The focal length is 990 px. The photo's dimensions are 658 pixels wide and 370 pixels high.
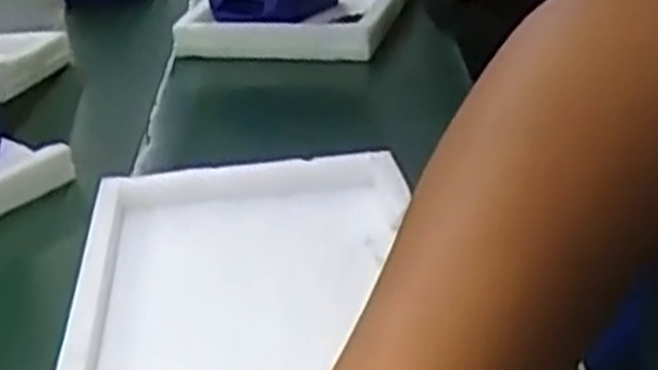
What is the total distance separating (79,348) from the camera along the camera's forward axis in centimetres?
72.5

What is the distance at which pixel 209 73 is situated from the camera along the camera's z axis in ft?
4.61

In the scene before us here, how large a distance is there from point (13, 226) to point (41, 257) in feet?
0.15

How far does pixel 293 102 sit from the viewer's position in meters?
1.36

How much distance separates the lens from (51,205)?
42.76 inches

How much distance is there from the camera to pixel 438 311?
23.3 cm

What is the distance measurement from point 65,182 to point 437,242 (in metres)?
0.90

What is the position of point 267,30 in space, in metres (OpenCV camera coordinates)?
(-0.089, -0.224, 1.446)

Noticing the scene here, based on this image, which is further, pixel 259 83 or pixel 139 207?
pixel 259 83

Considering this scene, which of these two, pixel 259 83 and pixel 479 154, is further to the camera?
pixel 259 83

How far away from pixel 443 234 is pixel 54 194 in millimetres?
914

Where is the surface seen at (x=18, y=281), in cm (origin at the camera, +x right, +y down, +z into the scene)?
(-32.0, 9.9, 100.6)

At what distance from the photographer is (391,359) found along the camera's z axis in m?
0.22

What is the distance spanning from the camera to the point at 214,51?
4.762ft

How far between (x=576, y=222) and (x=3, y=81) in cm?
110.2

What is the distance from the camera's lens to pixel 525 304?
26.2cm

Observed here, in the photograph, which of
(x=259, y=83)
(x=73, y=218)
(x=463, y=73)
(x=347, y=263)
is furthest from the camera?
(x=463, y=73)

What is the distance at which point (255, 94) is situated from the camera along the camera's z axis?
4.499 feet

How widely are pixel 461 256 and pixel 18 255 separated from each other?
2.838 feet

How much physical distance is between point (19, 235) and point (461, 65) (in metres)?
0.79

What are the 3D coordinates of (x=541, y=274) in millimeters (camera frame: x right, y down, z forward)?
(59, 25, 273)

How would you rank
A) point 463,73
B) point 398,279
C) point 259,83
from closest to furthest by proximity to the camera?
point 398,279 → point 259,83 → point 463,73
